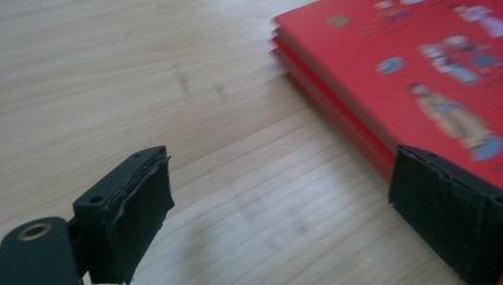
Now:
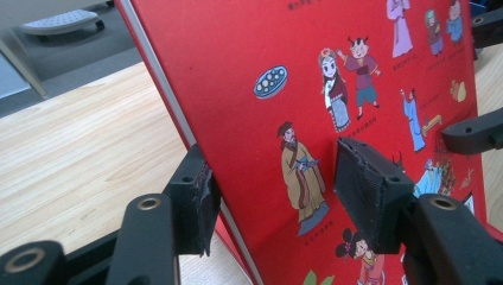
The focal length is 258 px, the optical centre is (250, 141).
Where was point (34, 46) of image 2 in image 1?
out of view
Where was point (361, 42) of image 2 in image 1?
moved
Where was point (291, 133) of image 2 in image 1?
moved
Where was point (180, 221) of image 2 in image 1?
on the gripper
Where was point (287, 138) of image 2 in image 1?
moved
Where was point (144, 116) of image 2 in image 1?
out of view
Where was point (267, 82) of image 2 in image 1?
moved
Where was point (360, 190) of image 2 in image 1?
on the gripper
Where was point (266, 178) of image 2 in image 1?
moved
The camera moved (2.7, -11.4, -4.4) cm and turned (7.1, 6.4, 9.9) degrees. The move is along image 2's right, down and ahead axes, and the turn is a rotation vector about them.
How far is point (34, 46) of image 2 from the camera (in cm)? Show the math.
Match in image 1: out of view, so can't triangulate
Estimated depth: about 151.7 cm
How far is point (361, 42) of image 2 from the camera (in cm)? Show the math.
Match in image 1: it moved, so can't triangulate
Estimated depth: about 9.8 cm
